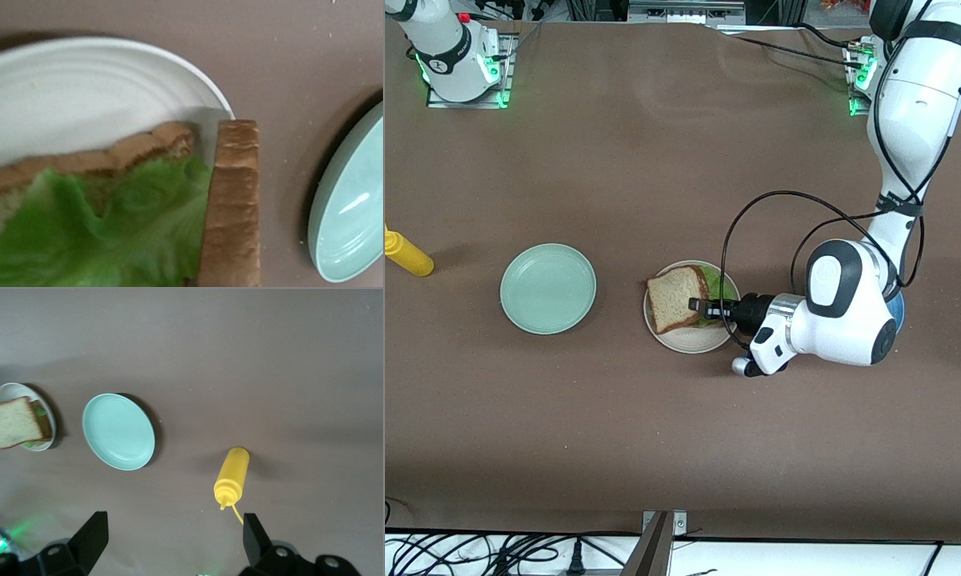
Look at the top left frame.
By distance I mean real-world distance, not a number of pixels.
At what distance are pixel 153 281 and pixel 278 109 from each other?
0.15 meters

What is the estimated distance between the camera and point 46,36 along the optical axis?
209 mm

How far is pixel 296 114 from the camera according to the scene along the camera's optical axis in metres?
0.34

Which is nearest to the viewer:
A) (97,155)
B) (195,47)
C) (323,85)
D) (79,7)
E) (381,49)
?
(79,7)

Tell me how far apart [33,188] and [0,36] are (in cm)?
6.2

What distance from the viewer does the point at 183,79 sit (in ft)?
0.80

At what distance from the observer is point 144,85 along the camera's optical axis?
0.785 ft

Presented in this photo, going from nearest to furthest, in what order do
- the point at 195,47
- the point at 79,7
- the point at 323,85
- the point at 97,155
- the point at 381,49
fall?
the point at 79,7, the point at 97,155, the point at 195,47, the point at 323,85, the point at 381,49

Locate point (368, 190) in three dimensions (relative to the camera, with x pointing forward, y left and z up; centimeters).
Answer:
(46.2, -17.3, -4.5)

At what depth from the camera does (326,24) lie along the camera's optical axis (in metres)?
0.32

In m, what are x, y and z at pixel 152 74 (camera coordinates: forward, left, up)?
(0.236, 0.017, 0.032)

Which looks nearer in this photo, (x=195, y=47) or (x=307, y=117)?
(x=195, y=47)

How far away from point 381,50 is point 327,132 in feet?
0.26

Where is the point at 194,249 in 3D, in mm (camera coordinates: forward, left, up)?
(236, -2, -51)

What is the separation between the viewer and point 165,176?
247 millimetres

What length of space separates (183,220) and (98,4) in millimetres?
104

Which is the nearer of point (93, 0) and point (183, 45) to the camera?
point (93, 0)

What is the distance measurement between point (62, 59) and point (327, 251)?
1.087 ft

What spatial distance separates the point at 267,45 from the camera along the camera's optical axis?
0.29m

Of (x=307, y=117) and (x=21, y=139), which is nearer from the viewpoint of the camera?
(x=21, y=139)

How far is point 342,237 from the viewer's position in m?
0.47

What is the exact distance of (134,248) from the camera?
9.11 inches

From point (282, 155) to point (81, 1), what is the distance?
191 mm
